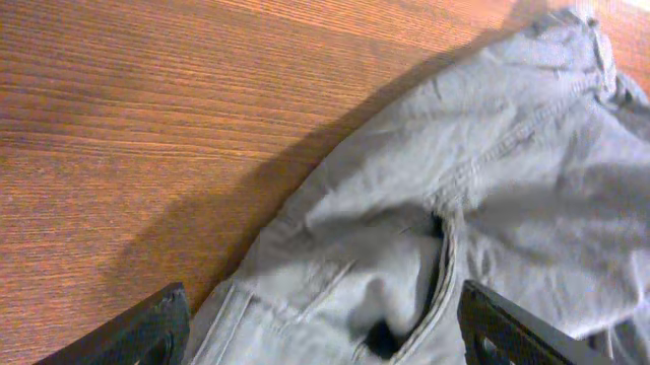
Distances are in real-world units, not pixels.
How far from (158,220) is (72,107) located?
0.240 ft

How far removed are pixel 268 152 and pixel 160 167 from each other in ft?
0.207

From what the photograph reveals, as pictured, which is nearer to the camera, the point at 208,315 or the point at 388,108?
the point at 208,315

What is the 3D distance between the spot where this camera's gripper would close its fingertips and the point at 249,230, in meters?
0.113

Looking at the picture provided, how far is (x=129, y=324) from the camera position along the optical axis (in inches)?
2.73

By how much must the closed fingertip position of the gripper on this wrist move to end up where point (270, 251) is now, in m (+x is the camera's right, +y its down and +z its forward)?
(-0.031, 0.006, 0.096)

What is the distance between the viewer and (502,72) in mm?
298

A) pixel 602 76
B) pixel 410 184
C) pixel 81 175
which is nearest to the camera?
pixel 81 175

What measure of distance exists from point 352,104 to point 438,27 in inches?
4.95

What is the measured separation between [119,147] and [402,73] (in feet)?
0.687

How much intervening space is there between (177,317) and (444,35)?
12.06 inches

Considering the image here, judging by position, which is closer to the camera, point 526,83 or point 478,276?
point 478,276

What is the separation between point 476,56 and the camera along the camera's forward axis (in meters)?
0.291

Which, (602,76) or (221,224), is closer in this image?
(221,224)

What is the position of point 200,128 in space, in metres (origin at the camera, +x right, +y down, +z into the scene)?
(-0.075, -0.033, 0.196)

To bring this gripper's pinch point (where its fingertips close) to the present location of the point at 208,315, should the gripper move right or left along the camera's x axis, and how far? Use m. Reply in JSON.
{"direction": "left", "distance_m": 0.061}

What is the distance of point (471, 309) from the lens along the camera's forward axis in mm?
88

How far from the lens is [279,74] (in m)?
0.223

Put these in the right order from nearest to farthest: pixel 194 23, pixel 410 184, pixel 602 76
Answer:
1. pixel 194 23
2. pixel 410 184
3. pixel 602 76

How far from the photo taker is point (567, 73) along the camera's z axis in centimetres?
33.4

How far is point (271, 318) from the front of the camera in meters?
0.181

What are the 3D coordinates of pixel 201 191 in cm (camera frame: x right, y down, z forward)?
(-7.2, 0.5, 19.1)

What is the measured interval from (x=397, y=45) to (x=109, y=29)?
0.666ft

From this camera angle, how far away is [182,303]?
0.093m

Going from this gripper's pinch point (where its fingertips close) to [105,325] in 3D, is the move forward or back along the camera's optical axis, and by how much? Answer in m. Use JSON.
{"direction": "back", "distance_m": 0.027}

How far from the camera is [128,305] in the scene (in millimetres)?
168

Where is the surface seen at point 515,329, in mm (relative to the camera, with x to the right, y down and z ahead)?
(39, 30, 68)
